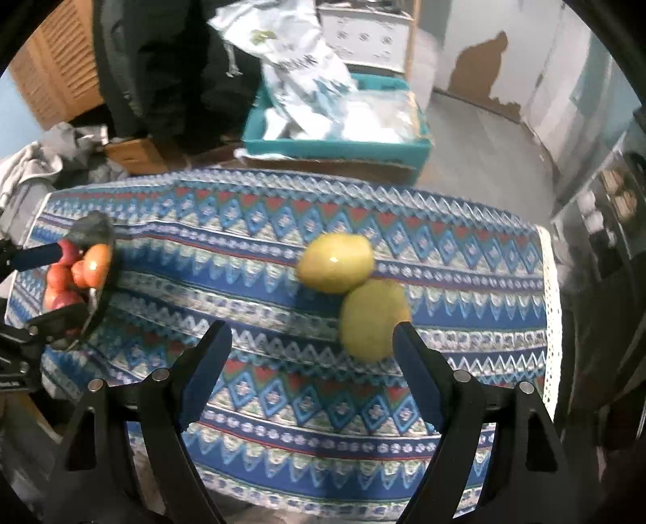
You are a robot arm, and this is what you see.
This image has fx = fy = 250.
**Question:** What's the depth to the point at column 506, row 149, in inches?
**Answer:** Approximately 35.7 inches.

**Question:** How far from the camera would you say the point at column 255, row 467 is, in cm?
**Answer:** 18.4 centimetres from the camera.

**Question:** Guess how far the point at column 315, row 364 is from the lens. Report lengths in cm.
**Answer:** 25.0 centimetres, roughly.

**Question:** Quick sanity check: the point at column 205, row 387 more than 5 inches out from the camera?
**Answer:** No.

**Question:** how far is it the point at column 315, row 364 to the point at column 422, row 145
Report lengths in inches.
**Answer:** Somewhere around 15.5 inches.

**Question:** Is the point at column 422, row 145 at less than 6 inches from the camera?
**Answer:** No.

